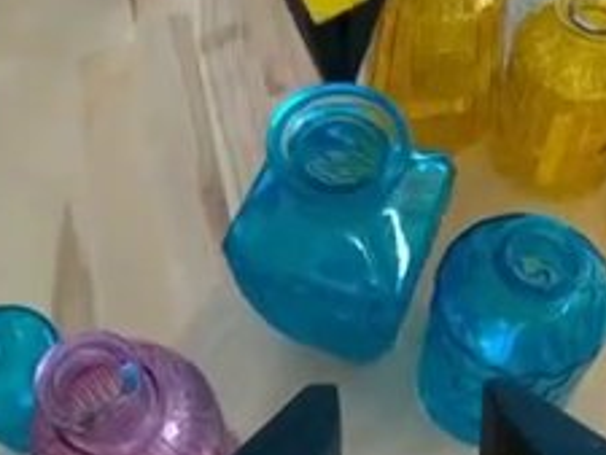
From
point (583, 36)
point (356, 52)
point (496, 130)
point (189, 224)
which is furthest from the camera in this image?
point (189, 224)

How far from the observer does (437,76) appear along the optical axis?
0.385m

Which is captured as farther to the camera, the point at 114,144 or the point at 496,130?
the point at 114,144

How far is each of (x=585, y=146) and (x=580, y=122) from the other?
0.017m

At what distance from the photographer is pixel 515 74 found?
0.373 metres

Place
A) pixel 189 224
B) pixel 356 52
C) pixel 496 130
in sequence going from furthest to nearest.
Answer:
pixel 189 224 > pixel 496 130 > pixel 356 52

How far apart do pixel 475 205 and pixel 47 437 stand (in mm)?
234

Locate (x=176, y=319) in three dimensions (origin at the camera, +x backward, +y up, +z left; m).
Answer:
(-0.552, -0.058, 0.079)

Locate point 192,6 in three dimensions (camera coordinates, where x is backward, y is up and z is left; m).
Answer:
(-0.691, 0.171, 0.085)

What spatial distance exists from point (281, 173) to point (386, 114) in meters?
0.039

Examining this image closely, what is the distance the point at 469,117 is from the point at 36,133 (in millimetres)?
351

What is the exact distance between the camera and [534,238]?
0.962ft

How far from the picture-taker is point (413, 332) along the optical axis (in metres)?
0.380

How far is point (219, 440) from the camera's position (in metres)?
0.281

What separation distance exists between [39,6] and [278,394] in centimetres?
45.5

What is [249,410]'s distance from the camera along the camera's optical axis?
36.6 cm

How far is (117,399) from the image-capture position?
0.819ft

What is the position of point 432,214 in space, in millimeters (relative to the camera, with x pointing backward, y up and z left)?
(-297, 4, -44)

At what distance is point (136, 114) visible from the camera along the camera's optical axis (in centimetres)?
63.9

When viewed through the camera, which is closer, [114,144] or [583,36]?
[583,36]

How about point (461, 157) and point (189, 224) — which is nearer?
point (461, 157)

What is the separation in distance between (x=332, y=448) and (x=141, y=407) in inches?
6.88

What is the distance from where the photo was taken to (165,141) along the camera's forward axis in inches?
24.58
